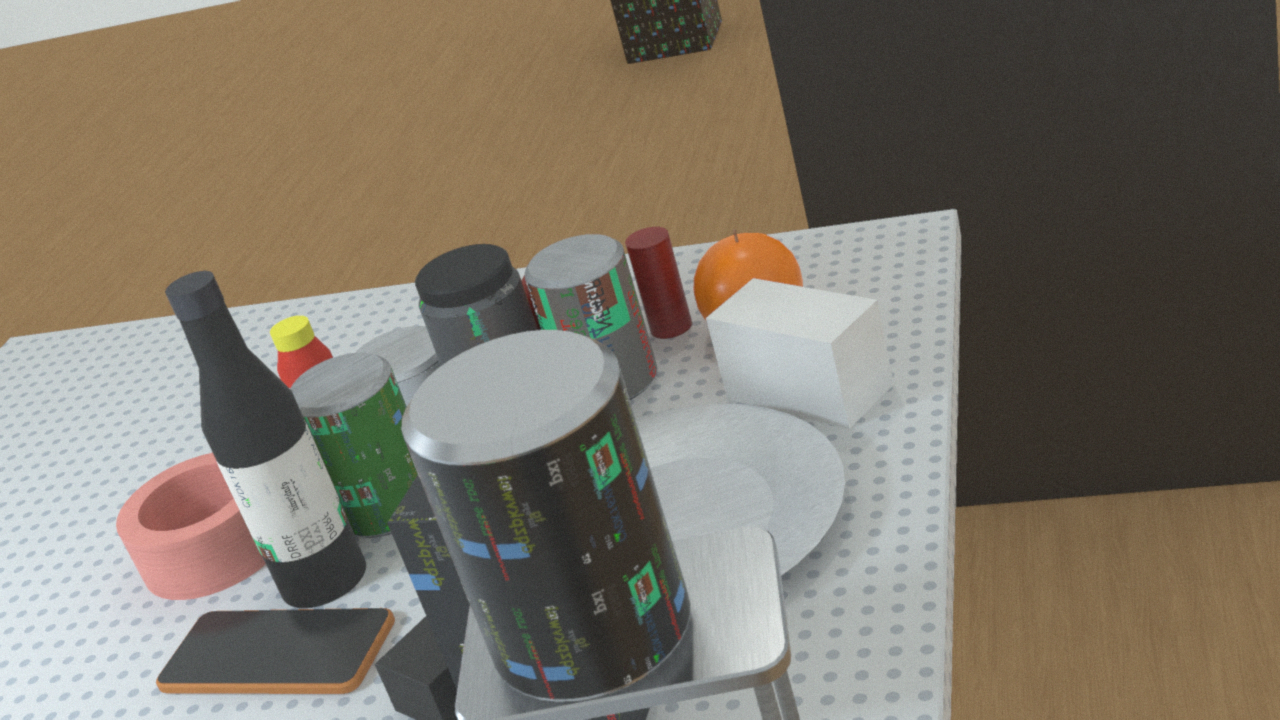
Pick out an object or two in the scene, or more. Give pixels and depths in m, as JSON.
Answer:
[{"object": "can", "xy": [594, 301], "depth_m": 1.070}]

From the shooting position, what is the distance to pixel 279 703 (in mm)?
923

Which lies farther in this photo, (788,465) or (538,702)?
(788,465)

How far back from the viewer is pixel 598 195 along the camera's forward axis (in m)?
3.467

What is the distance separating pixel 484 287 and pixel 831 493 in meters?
0.312

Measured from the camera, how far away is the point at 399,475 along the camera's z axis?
40.53 inches

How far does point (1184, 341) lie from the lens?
6.522ft

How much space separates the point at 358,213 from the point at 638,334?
8.995ft

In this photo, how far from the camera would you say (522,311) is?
1.130 metres

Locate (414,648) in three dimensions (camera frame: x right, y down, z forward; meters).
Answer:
(-0.130, 0.166, 0.874)

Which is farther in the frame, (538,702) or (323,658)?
(323,658)

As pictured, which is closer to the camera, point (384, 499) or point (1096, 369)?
point (384, 499)

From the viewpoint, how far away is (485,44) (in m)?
4.639

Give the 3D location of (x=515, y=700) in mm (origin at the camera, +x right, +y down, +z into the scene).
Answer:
(-43, 119, 531)

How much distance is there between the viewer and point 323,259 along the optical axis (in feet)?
11.641

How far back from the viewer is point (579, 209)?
342.8 centimetres

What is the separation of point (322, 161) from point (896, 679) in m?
3.523

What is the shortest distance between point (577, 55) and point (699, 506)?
137.76 inches
